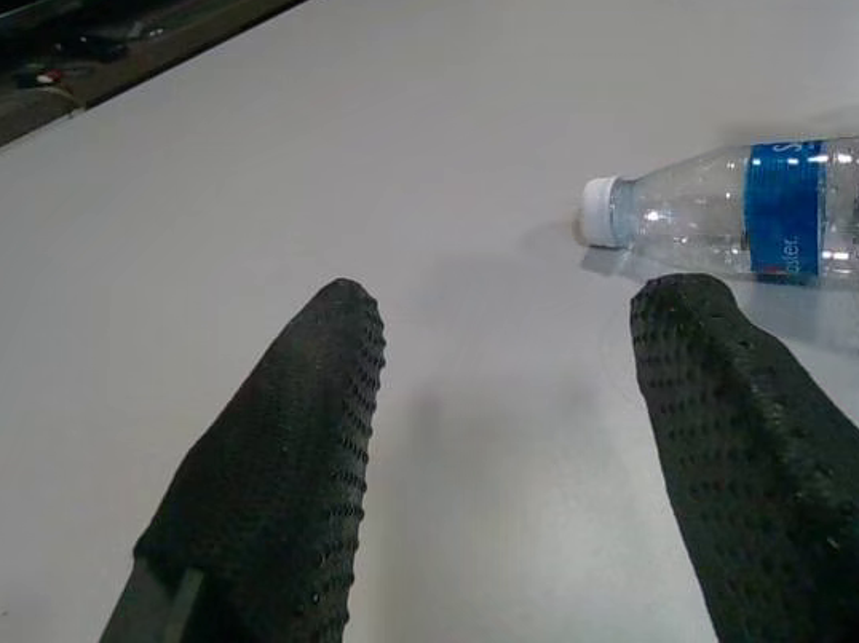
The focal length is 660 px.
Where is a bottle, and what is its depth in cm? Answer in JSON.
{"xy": [847, 208], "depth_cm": 22.8}
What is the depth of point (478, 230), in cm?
32.9
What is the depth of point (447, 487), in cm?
22.1
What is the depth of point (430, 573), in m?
0.199
